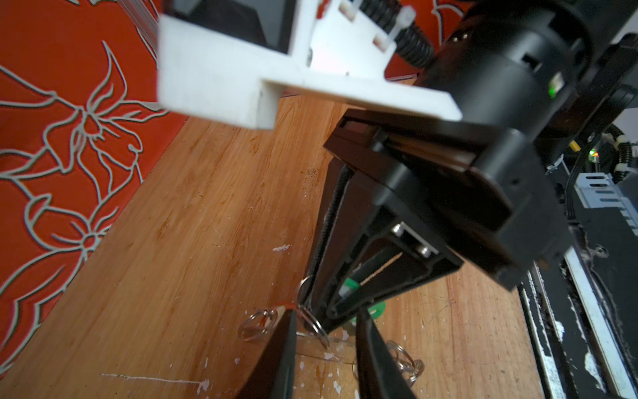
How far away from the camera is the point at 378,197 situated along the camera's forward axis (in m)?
0.079

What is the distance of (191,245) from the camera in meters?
0.396

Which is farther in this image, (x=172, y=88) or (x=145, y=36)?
(x=145, y=36)

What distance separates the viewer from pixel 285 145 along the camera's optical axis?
1.567 ft

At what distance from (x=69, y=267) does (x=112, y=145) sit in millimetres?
252

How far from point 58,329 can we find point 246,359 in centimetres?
36.2

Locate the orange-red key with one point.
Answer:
[287,306]

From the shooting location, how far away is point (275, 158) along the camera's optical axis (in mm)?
462

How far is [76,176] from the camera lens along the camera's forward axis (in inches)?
18.01

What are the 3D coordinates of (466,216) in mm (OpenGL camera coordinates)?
(46, -7, -72)

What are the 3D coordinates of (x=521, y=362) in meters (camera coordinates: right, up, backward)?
(0.188, -0.151, -0.212)

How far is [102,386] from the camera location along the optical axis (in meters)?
0.302

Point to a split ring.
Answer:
[312, 325]

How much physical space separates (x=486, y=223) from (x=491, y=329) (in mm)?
240

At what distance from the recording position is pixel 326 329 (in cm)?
11.4

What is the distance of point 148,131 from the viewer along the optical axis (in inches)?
23.14

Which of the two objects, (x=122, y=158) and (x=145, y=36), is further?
(x=145, y=36)

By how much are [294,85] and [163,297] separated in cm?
42.1

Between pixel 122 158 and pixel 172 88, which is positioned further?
pixel 122 158
